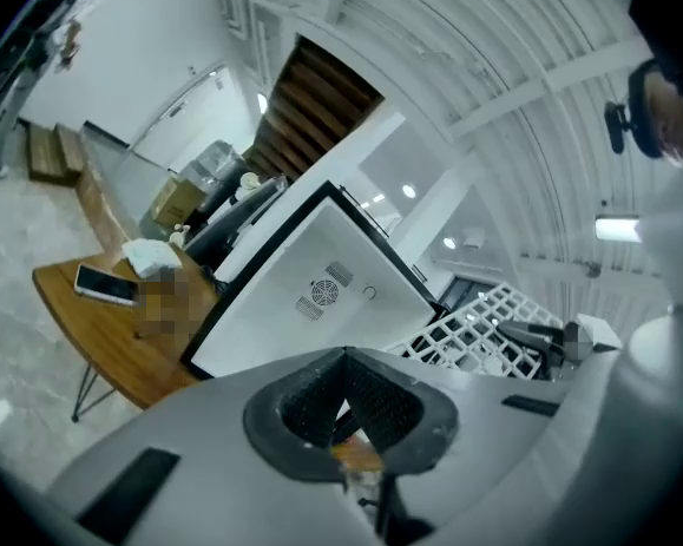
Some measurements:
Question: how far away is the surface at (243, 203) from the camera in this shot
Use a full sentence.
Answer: The surface at (243, 203) appears at a camera distance of 106.4 cm.

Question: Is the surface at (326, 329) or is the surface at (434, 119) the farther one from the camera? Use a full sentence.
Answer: Of the surface at (326, 329) and the surface at (434, 119), the one sitting further away is the surface at (434, 119).

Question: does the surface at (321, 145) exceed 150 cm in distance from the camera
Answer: Yes.

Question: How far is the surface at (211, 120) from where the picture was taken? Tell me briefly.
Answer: The depth at the surface at (211, 120) is 224.8 cm.

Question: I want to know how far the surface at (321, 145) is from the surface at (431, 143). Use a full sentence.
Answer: Going straight from the surface at (321, 145) to the surface at (431, 143) covers 139.5 cm.

